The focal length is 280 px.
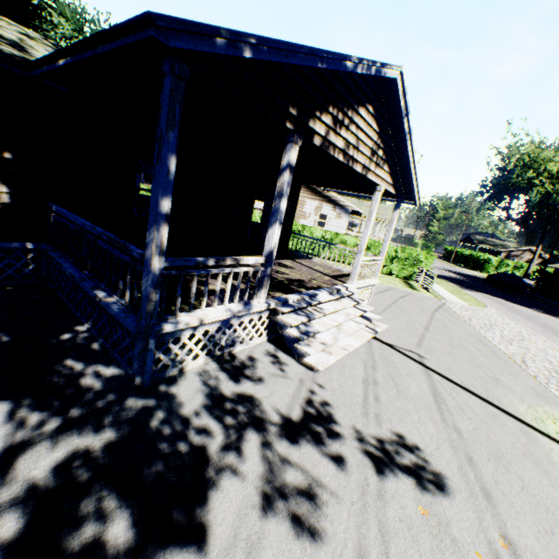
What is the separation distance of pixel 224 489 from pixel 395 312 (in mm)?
10268

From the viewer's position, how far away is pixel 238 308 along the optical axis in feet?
18.0

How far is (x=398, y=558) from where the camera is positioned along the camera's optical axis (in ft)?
9.36

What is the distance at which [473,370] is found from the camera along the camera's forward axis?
775cm

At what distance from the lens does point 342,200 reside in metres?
27.6

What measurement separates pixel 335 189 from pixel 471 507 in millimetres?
12113

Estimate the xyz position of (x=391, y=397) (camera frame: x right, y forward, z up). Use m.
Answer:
(2.25, 5.61, -2.37)

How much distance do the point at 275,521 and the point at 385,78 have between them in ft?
28.5

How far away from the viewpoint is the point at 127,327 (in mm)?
4531

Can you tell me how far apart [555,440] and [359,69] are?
801 cm

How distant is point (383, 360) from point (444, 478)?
330cm

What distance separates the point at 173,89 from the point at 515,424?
8.28m

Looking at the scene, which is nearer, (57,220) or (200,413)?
(200,413)

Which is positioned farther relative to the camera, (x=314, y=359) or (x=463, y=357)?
(x=463, y=357)

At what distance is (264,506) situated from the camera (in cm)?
306

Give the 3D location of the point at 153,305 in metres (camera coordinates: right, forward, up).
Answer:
(-1.82, 4.03, -0.37)

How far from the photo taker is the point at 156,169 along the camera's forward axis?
357cm

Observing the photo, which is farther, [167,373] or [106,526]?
[167,373]

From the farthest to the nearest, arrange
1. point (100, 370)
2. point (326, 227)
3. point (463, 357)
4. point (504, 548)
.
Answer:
1. point (326, 227)
2. point (463, 357)
3. point (100, 370)
4. point (504, 548)

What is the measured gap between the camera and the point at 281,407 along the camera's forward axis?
4637 millimetres

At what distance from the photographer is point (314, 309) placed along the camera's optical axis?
734 centimetres

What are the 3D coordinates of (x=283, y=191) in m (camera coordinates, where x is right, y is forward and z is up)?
(0.08, 5.45, 1.71)

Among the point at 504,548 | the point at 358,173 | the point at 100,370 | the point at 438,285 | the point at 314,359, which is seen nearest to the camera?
the point at 504,548
